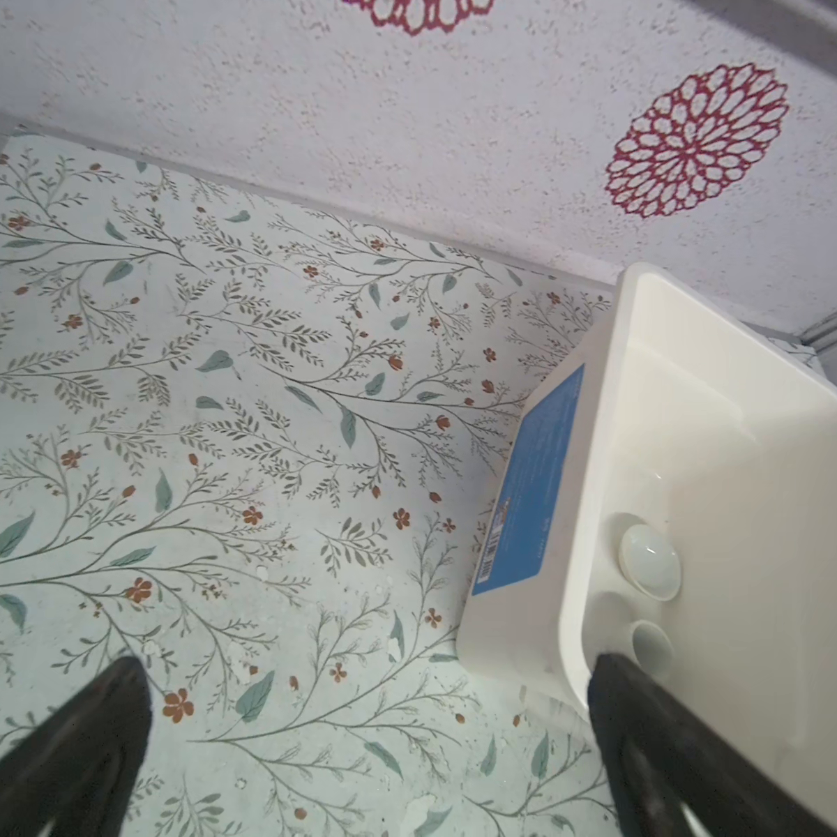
Operator: how far sideways is the blue label at (525, 507) from the tool tip
Tell me briefly.
Robot: Best guess: 12.0cm right.
Operator: The blue label at (525, 507): how far in front of the fingers, along the direction the hand points? Tell me briefly.
Robot: 23.6cm in the pointing direction.
